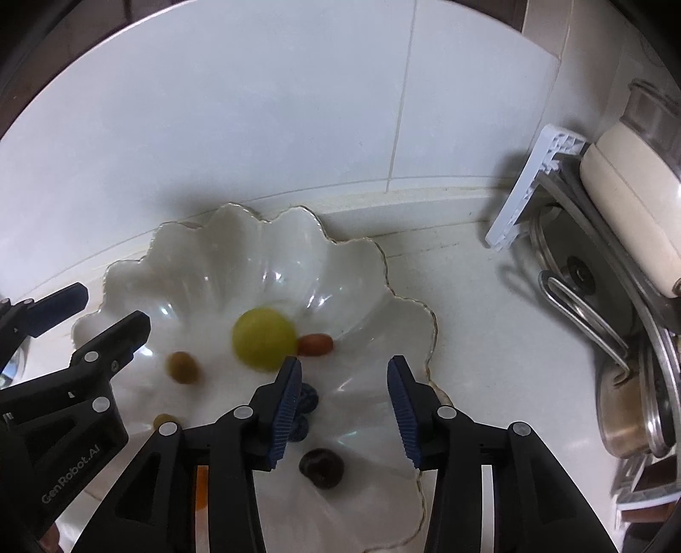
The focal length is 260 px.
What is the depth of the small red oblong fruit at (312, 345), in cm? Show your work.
True span ~ 2.7 cm
Edge pixels: (297, 345), (334, 345)
Apparent span = 334 - 297 = 37 px
Distance from the camera = focal length * true span / apparent span = 260 * 2.7 / 37 = 19.0 cm
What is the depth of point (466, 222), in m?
0.301
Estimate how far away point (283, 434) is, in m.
0.076
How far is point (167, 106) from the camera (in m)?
0.114
